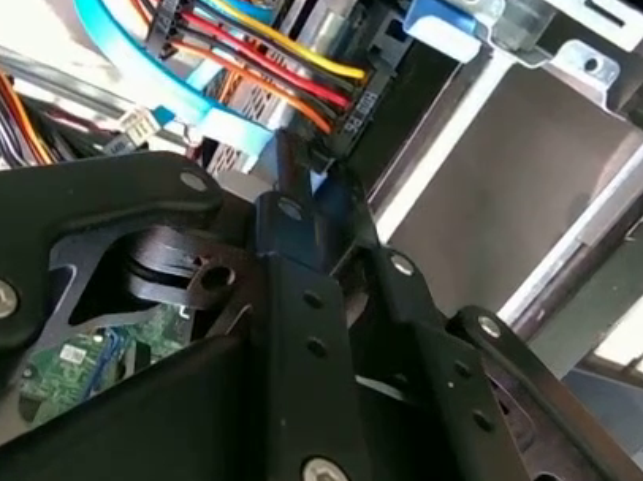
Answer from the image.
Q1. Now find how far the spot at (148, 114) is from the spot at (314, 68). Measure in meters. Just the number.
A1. 0.128

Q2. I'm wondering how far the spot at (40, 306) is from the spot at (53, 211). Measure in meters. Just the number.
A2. 0.018

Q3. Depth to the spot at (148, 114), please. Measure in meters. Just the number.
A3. 0.250

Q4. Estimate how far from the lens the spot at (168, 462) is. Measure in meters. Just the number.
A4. 0.067

